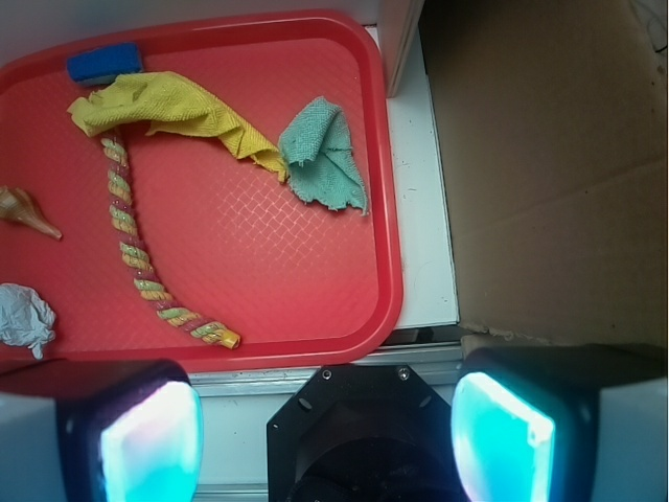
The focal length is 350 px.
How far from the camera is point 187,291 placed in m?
0.27

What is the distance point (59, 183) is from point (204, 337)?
0.18 meters

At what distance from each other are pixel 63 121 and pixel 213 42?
145 millimetres

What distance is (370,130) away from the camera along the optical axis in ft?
0.88

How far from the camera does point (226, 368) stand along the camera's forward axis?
0.25m

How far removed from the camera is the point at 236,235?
26.9 cm

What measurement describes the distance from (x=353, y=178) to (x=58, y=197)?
0.24 meters

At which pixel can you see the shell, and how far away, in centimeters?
(23,209), 26.2 centimeters

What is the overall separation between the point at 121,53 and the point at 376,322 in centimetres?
29.7

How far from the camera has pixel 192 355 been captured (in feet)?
0.84

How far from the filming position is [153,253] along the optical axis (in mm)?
268

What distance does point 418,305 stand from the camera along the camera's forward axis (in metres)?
0.27

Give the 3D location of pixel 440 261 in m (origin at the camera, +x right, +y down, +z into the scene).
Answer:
(0.096, 0.005, 0.268)

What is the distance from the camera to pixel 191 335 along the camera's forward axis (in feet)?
0.86

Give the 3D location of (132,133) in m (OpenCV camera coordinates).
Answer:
(-0.152, -0.101, 0.275)
